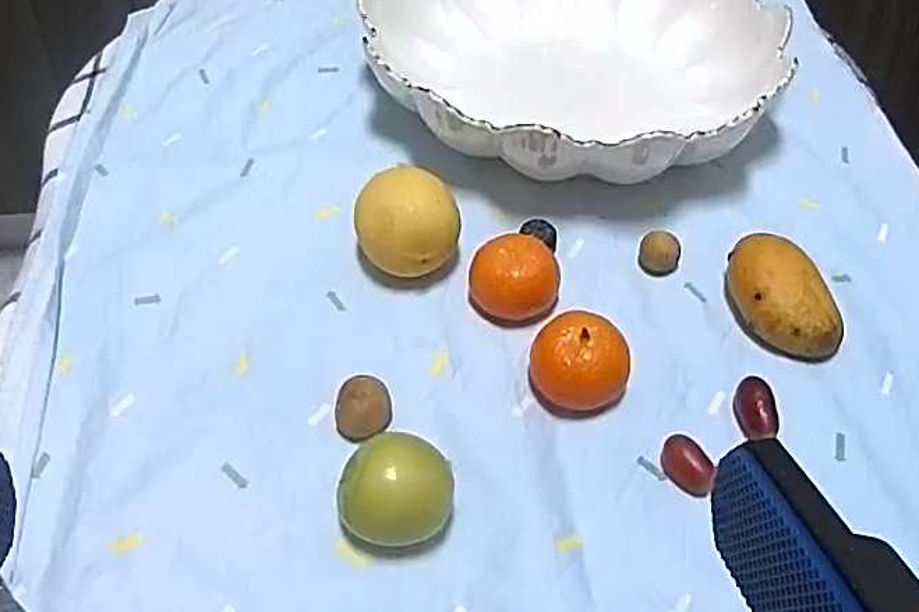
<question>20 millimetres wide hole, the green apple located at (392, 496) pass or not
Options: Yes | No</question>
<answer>No</answer>
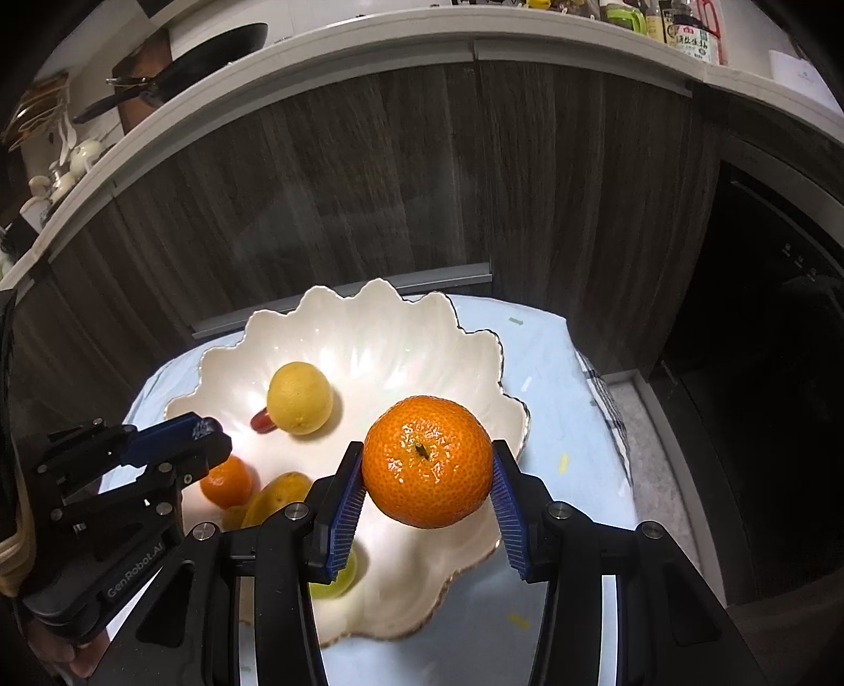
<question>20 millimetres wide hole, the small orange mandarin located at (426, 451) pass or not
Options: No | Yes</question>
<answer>No</answer>
